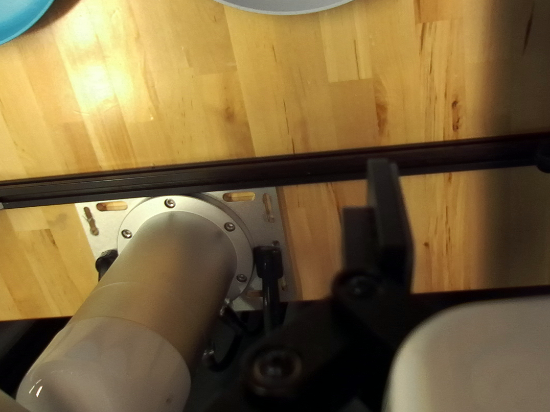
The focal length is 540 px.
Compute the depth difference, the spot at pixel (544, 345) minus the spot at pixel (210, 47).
-35.8 centimeters.
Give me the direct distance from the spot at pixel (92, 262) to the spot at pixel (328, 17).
32.8 centimeters.
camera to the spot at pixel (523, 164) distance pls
41.6 centimeters.
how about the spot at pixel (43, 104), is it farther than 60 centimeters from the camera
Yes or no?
No.
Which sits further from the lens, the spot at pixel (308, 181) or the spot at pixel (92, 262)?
The spot at pixel (92, 262).
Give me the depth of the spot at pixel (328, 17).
40.1 centimeters.
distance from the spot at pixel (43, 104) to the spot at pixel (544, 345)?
47.8 centimeters.
